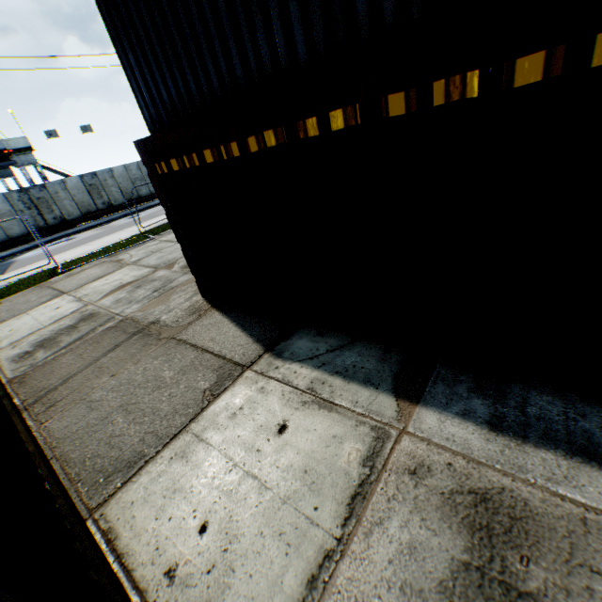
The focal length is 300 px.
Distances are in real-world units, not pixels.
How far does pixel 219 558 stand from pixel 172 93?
694cm

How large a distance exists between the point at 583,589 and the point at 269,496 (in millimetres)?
2047

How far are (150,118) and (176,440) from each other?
20.9 ft

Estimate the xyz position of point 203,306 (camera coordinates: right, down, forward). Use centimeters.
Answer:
(-195, 10, 604)

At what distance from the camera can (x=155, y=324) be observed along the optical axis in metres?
5.83

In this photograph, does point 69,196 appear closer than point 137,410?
No

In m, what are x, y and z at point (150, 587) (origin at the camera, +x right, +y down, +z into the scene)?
(-1.08, 2.07, 2.18)

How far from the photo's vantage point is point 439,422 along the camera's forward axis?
9.07 ft

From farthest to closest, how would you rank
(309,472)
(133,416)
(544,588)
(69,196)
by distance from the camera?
(69,196) > (133,416) > (309,472) > (544,588)

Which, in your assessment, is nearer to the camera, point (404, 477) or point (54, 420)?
point (404, 477)

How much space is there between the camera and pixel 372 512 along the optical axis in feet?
7.45

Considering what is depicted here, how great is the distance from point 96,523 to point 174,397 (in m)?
1.42

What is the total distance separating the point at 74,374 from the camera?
16.1 ft

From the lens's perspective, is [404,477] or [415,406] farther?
[415,406]

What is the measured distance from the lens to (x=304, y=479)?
8.53 ft

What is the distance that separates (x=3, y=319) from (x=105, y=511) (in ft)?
27.6

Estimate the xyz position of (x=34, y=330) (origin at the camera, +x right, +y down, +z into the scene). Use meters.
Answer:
(-6.16, 0.68, 6.95)

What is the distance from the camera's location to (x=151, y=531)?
8.23 ft

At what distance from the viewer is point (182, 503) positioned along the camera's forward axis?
2.65m

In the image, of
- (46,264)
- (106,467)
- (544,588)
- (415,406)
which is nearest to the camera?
(544,588)

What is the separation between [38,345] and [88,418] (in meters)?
3.55

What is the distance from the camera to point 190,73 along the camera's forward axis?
202 inches

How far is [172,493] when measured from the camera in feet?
9.05
